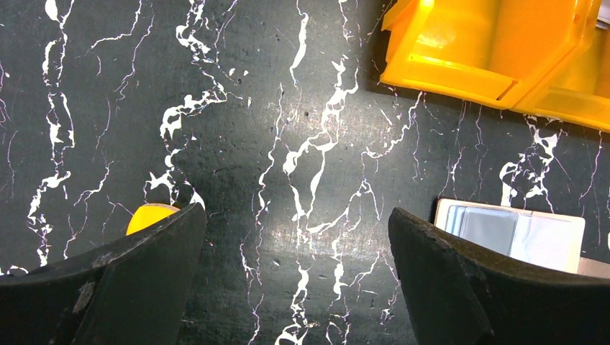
**If you measured straight from the holder at (511, 233) to the surface at (106, 297) with a ruler, what would you get?**
333 mm

**If you measured straight from the surface at (435, 190) to the surface at (38, 77) with a ruler, what would you get?**
353 mm

**If you measured straight from the surface at (257, 69) to the surface at (539, 215) with a ruler, what would you get?**
305 mm

**If you measured straight from the surface at (569, 188) to the surface at (80, 193) with a ruler, what would you get?**
463 mm

**Work out how far the holder at (511, 233) is from the camera's viewpoint.**
293 mm

**Depth of the surface at (569, 188) from the viewer?**
316 mm

**quick q: the surface at (106, 297) farther from cam than the surface at (38, 77)? Return a boolean.**
false

**Depth of the surface at (435, 190) from the viewer?**
296 mm

